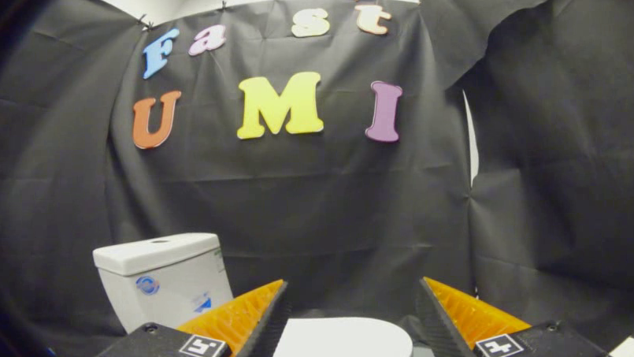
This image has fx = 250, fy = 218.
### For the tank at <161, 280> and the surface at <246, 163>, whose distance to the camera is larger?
surface at <246, 163>

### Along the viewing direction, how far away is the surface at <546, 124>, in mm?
425

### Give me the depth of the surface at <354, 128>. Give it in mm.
1075

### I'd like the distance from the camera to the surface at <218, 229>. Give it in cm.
111.6

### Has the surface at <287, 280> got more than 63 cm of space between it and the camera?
yep

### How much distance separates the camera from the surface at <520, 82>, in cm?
48.5

